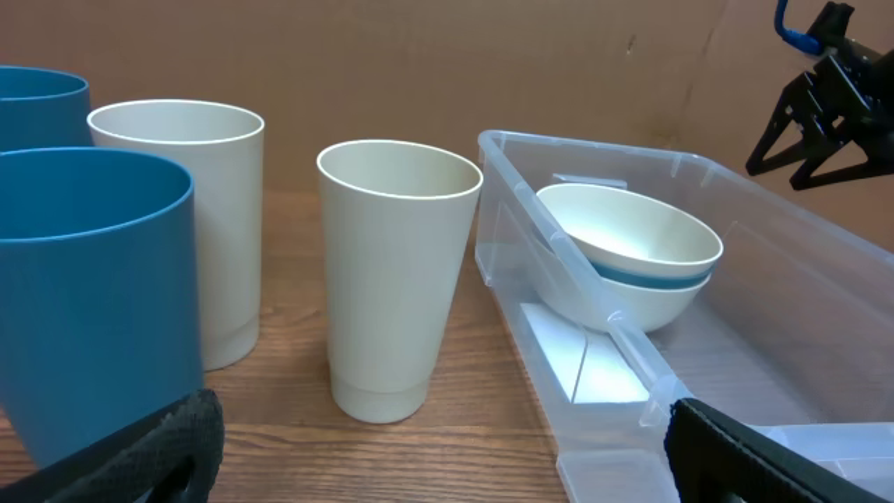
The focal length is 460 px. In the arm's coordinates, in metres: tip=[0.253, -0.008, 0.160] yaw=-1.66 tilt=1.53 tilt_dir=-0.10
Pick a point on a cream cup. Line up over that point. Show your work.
Cream cup: pixel (396, 273)
Going straight down, the gripper lands: below the picture
Error right in the picture ≈ -0.018 m
Error up in the picture ≈ 0.132 m
Picture right, in the arm's axes = (cos(yaw), sin(yaw)) = (cos(-1.66), sin(-1.66)) = (-0.089, -0.996)
Picture up, in the arm's axes = (-sin(yaw), cos(yaw)) = (0.996, -0.089)
Move = error right × picture right + error up × picture up = -0.018 × (-0.089, -0.996) + 0.132 × (0.996, -0.089) = (0.133, 0.006) m
New position = tip + move = (0.253, -0.008) + (0.133, 0.006) = (0.386, -0.002) m
Length of the move = √(0.133² + 0.006²) = 0.133 m
Lined up to begin with (within 0.02 m)? 0.133 ≥ 0.02, so no
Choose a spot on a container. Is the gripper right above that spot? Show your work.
Container: pixel (630, 343)
Going straight down, the gripper lands: below the picture
Error right in the picture ≈ 0.089 m
Error up in the picture ≈ 0.087 m
Picture right, in the arm's axes = (cos(yaw), sin(yaw)) = (cos(-1.66), sin(-1.66)) = (-0.089, -0.996)
Picture up, in the arm's axes = (-sin(yaw), cos(yaw)) = (0.996, -0.089)
Move = error right × picture right + error up × picture up = 0.089 × (-0.089, -0.996) + 0.087 × (0.996, -0.089) = (0.079, -0.096) m
New position = tip + move = (0.253, -0.008) + (0.079, -0.096) = (0.332, -0.104) m
Length of the move = √(0.079² + (-0.096)²) = 0.124 m
Lined up (within 0.02 m)? 0.124 ≥ 0.02, so no
